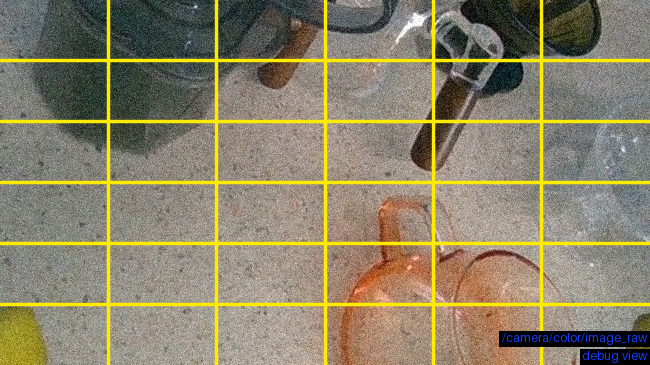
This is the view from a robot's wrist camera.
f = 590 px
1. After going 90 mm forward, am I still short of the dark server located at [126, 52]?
yes
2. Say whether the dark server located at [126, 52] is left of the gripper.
yes
